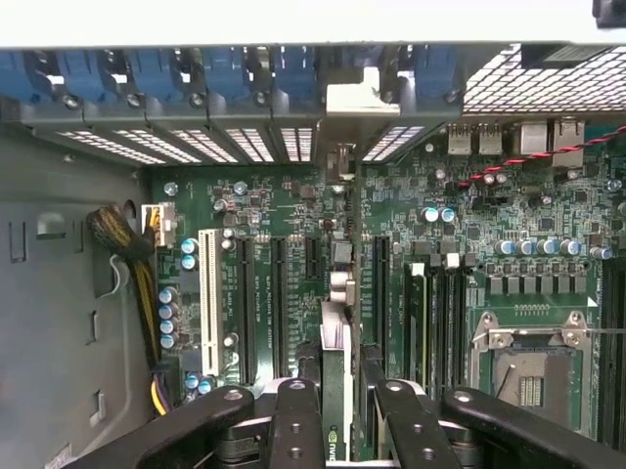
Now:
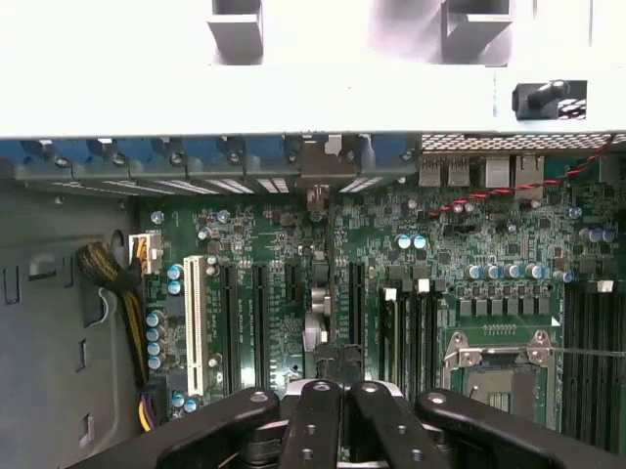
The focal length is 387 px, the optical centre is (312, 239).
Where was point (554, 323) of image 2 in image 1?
[590, 304]
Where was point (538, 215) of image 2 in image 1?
[574, 188]
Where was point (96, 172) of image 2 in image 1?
[109, 114]
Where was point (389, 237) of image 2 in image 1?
[415, 211]
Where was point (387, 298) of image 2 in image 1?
[414, 273]
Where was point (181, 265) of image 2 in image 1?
[195, 238]
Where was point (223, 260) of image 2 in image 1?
[239, 234]
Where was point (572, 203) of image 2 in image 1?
[611, 175]
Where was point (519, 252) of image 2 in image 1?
[554, 227]
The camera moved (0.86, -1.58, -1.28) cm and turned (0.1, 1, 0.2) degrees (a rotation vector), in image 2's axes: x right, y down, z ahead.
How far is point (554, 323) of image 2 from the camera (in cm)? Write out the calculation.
In image 1: (590, 304)
Lens distortion: small
With the camera's turn undone = (590, 304) rotated by (-0.1, -1, -0.2) degrees = (580, 303)
Shift in x = 580 − 554 = 26 px
Pixels from centre = 580 − 312 = 268 px
Depth = (focal length × move right − pixels from centre × move ahead) ÷ shift = (387 × 0.86 − 268 × (-1.28)) ÷ 26 = (332.82 − (-343.04)) ÷ 26 = 675.86 ÷ 26 = 26.0 cm
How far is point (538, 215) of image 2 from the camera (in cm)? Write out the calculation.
In image 1: (574, 188)
Lens distortion: small
With the camera's turn undone = (574, 188) rotated by (-0.1, -1, -0.2) degrees = (564, 188)
Shift in y = 188 − 215 = -27 px
Pixels from centre = 188 − 239 = -51 px
Depth = (focal length × move down − pixels from centre × move ahead) ÷ shift = (387 × (-1.58) − (-51) × (-1.28)) ÷ (-27) = (-611.46 − 65.28) ÷ (-27) = -676.74 ÷ (-27) = 25.1 cm
